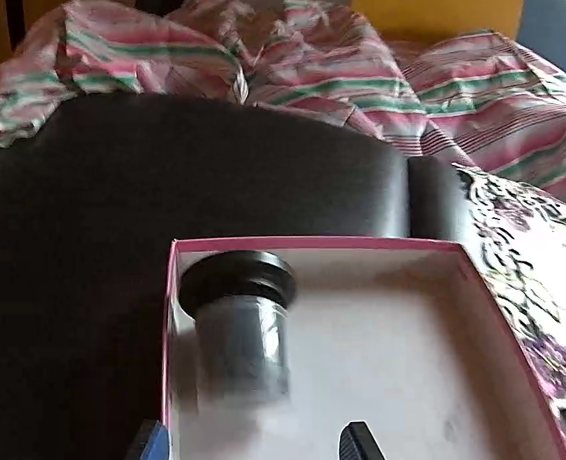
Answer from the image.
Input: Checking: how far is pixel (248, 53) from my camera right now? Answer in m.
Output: around 0.659 m
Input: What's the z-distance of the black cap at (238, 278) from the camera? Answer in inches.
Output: around 7.1 in
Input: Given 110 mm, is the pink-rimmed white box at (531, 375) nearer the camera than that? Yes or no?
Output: no
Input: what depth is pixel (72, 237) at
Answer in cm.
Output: around 27.1 cm
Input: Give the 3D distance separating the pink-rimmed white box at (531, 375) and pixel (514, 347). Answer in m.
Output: around 0.020 m
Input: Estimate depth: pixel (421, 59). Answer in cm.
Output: around 68.2 cm
